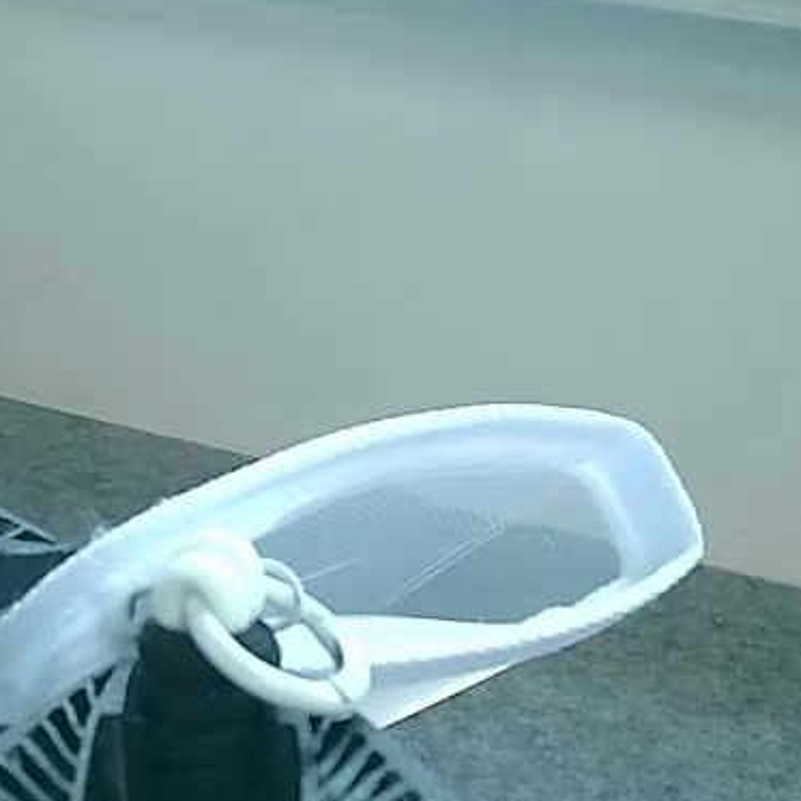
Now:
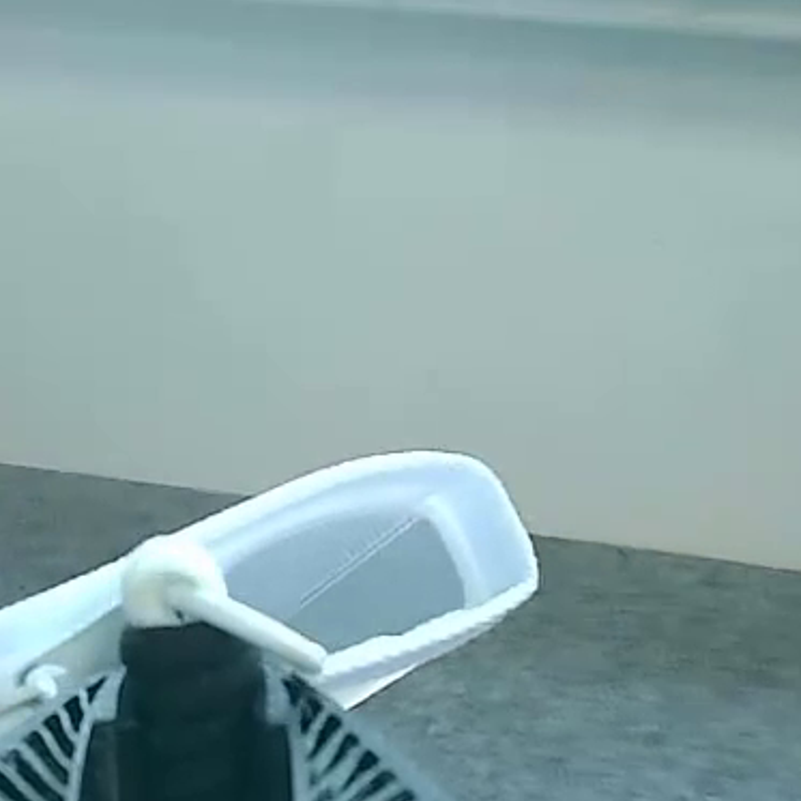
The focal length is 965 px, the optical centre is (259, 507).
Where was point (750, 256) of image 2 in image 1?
out of view
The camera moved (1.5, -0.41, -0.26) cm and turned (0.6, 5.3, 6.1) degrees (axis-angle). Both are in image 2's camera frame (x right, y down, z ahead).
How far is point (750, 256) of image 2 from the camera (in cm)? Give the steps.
Same point in image 1: out of view, so can't triangulate
Estimated depth: about 46.9 cm
